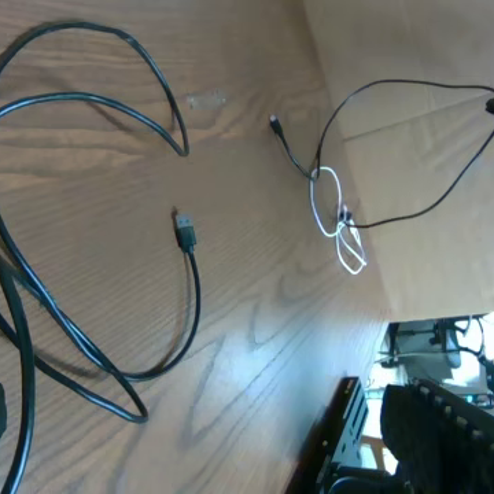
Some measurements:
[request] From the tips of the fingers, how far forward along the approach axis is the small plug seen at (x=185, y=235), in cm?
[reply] about 29.3 cm
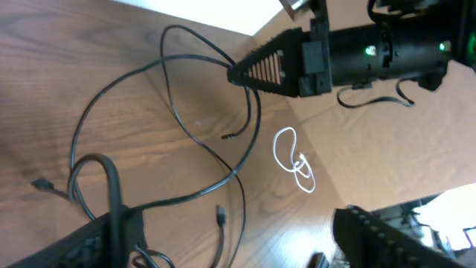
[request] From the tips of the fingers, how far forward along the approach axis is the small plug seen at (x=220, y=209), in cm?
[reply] about 28.5 cm
